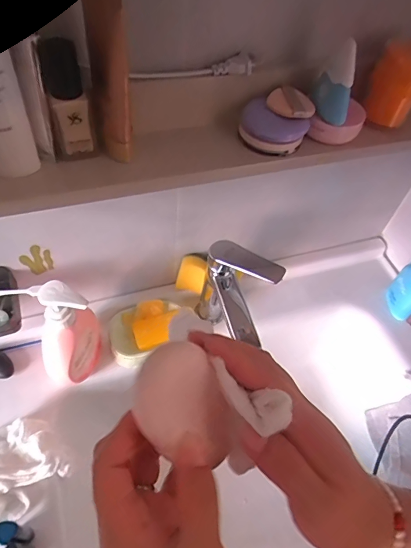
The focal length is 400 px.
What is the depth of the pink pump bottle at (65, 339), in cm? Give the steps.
Endpoints: (58, 280), (68, 384)
Physical size: about 14.4 cm
Size in pixels = sqrt((68 - 58)^2 + (384 - 280)^2) = 104 px
Depth = focal length * physical size / size in pixels = 400 * 14.4 / 104 = 55.4 cm
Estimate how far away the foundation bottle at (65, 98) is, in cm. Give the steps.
Endpoints: (53, 37), (79, 156)
Physical size: about 11.1 cm
Size in pixels = sqrt((79 - 53)^2 + (156 - 37)^2) = 122 px
Depth = focal length * physical size / size in pixels = 400 * 11.1 / 122 = 36.4 cm
